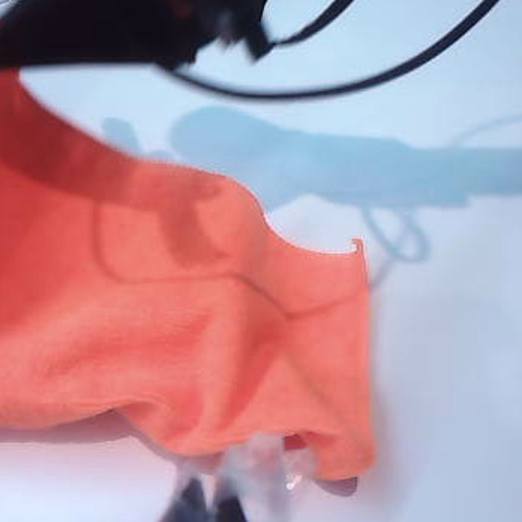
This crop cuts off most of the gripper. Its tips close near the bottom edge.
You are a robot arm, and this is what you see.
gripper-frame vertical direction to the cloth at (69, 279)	Down
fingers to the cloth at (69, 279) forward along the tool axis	20 centimeters
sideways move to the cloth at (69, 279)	Left by 9 centimeters
